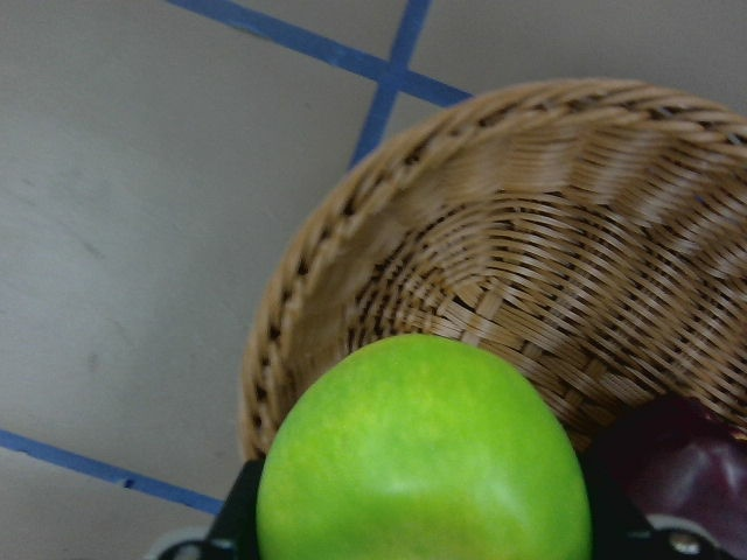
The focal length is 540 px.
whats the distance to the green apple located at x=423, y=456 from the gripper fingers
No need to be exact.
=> About 3 centimeters
